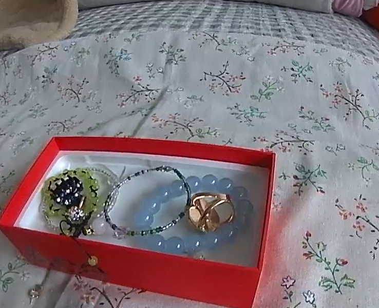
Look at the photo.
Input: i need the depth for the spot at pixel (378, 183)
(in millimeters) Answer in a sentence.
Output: From the viewpoint of this photo, the spot at pixel (378, 183) is 252 millimeters away.
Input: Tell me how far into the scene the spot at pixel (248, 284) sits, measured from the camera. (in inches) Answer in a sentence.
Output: The distance from the camera to the spot at pixel (248, 284) is 6.2 inches.
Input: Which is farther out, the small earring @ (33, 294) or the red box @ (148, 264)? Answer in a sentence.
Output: Seen from the camera, of the small earring @ (33, 294) and the red box @ (148, 264) the further one is the small earring.
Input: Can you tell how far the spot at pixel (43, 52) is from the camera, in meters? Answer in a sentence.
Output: The camera is separated from the spot at pixel (43, 52) by 0.485 meters.
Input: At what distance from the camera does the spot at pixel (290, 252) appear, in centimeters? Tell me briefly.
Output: The depth of the spot at pixel (290, 252) is 20.8 centimeters.
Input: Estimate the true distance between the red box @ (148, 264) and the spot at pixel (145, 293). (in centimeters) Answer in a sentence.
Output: The segment joining the red box @ (148, 264) and the spot at pixel (145, 293) has a length of 4.4 centimeters.
